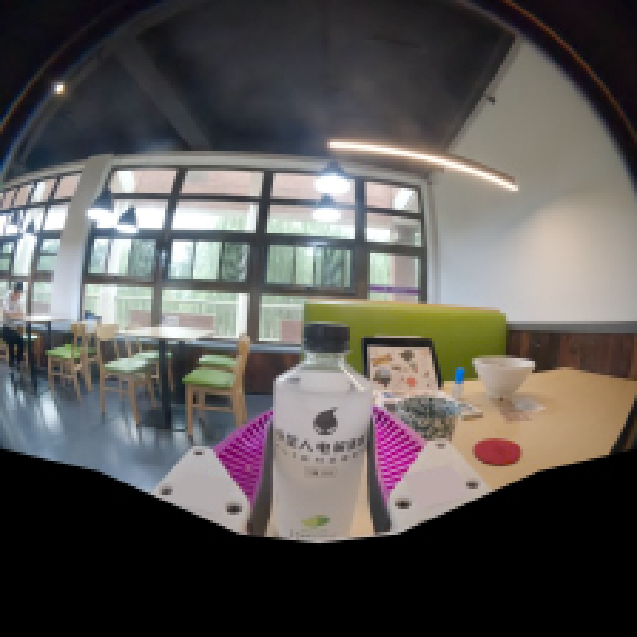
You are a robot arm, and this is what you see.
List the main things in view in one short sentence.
A bottle held in a gripper, a white bowl, a red disc, a sticker-covered laptop-like item, tables, green-seated chairs, a green bench and large windows are in view.

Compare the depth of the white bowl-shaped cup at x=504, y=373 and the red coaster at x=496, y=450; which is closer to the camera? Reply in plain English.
Between the white bowl-shaped cup at x=504, y=373 and the red coaster at x=496, y=450, the one more in the foreground is the red coaster.

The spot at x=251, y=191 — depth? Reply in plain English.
The camera is separated from the spot at x=251, y=191 by 3.05 m.

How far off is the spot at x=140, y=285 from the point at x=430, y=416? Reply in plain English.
Going straight from the point at x=430, y=416 to the spot at x=140, y=285 covers 3.50 m.

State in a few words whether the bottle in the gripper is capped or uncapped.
Capped with a dark cap

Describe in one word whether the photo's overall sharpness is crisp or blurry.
Blurry

